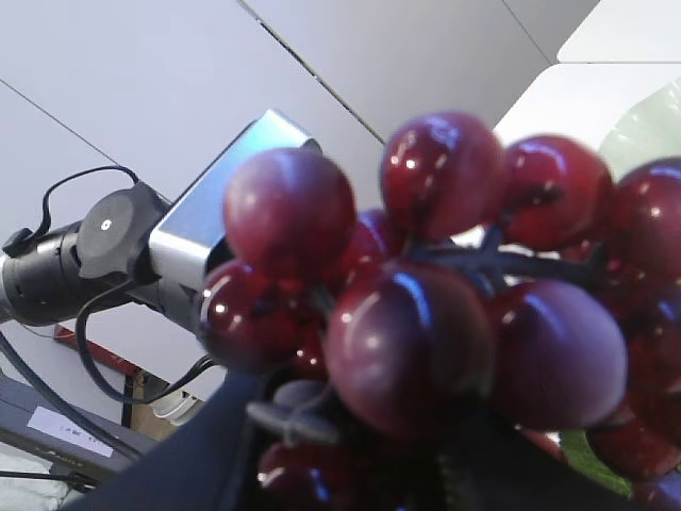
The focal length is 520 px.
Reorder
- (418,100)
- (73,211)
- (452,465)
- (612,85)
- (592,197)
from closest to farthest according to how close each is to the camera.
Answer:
(452,465) < (592,197) < (612,85) < (73,211) < (418,100)

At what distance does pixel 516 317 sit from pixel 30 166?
1297 mm

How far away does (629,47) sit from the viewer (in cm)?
77.4

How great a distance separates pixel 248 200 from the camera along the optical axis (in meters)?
0.082

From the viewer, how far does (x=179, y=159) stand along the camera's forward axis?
1.236 meters

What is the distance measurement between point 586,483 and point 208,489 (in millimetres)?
46

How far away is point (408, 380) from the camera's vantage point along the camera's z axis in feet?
0.222

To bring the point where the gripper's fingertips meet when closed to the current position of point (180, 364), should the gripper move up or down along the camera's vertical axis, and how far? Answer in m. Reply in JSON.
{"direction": "down", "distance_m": 0.305}

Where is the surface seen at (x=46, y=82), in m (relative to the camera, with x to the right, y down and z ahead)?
(-0.620, -0.320, 1.101)

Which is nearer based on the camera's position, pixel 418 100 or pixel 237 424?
pixel 237 424

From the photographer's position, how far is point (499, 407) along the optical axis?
3.19 inches

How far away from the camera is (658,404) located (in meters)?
0.092

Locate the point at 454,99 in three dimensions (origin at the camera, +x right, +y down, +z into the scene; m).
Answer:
(0.295, -0.359, 1.382)

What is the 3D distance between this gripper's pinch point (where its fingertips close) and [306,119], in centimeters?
120.8

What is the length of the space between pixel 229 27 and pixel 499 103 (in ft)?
2.401

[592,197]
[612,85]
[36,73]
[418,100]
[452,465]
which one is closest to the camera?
[452,465]

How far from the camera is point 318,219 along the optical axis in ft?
0.272

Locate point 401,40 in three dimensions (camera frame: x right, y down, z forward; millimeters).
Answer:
(145, -478, 1289)

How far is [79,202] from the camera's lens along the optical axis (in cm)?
120.6

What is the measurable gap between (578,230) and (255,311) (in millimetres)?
58

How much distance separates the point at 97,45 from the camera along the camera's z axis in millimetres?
1100

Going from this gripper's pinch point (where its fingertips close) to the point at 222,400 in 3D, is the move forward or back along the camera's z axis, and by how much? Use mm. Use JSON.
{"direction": "back", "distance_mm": 34}

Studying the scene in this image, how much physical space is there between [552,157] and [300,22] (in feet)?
3.982

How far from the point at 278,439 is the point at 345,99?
1270 mm

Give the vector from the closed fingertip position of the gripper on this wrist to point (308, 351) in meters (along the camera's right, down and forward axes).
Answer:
(-0.005, -0.005, -0.030)

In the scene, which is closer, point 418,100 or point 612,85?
point 612,85

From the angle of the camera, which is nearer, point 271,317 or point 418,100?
point 271,317
